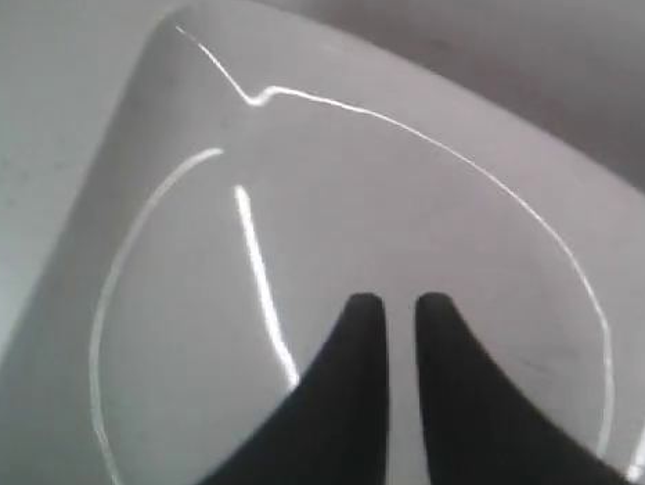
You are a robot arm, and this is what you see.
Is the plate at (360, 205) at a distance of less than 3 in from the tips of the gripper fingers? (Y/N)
N
